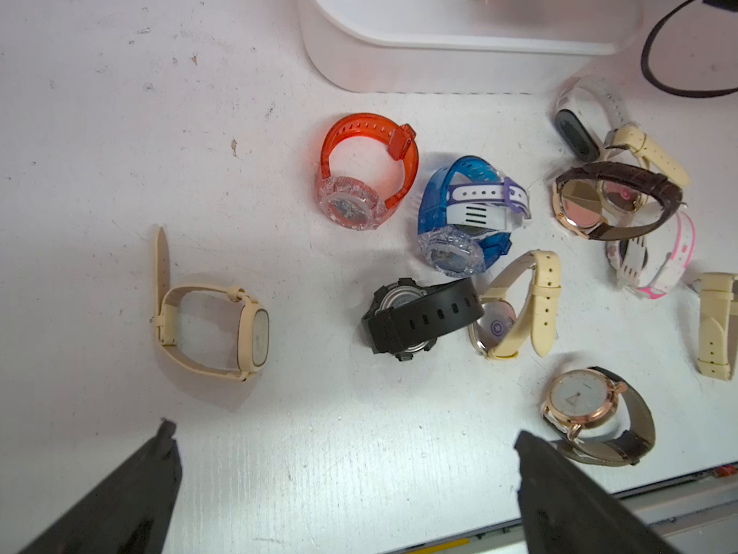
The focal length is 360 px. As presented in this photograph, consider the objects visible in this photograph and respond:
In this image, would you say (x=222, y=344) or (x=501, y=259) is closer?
(x=222, y=344)

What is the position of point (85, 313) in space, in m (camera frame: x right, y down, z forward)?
(-0.155, 0.018, 0.184)

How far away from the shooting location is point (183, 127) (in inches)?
8.36

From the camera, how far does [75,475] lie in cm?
17.4

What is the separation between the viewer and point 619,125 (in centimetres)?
30.8

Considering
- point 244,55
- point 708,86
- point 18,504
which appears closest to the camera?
point 18,504

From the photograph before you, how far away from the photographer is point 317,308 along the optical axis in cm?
22.2

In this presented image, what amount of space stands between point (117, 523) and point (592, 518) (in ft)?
0.303

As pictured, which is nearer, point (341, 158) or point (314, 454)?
point (314, 454)

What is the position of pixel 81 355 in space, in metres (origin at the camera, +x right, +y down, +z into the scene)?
(-0.154, 0.039, 0.181)

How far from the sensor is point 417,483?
0.739 ft

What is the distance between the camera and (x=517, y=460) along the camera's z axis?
246 mm

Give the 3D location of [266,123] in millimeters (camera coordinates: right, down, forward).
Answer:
(-69, -97, 228)

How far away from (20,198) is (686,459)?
18.35 inches

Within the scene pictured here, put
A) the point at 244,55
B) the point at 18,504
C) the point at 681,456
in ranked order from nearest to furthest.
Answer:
the point at 18,504 < the point at 244,55 < the point at 681,456

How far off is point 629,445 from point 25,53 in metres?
0.446

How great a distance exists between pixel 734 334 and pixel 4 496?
1.558 feet

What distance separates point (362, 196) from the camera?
0.667 feet

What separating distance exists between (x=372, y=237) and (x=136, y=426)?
16.9 centimetres

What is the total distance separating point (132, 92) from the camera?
0.675ft

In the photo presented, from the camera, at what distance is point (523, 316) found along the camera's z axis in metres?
0.211

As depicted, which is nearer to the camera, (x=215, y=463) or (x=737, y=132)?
(x=215, y=463)

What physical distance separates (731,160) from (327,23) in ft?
1.297
